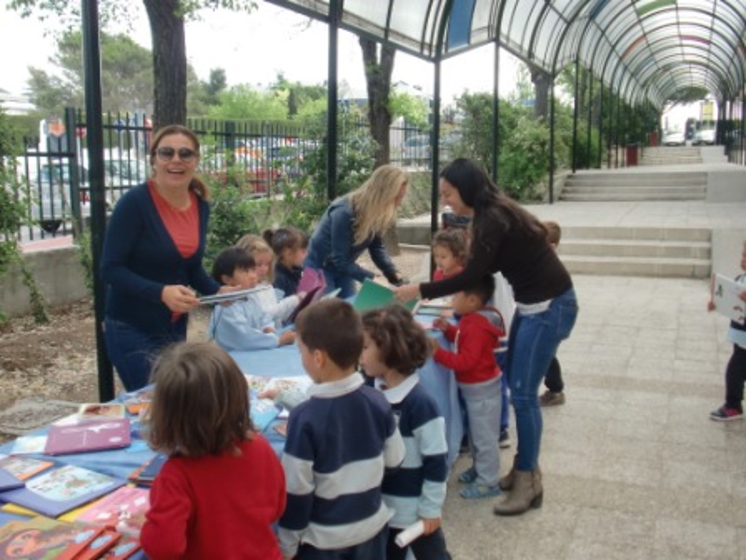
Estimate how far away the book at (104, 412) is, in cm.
273.2
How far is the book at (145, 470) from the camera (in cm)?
222.1
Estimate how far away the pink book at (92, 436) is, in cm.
249.4
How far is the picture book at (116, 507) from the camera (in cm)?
203.1
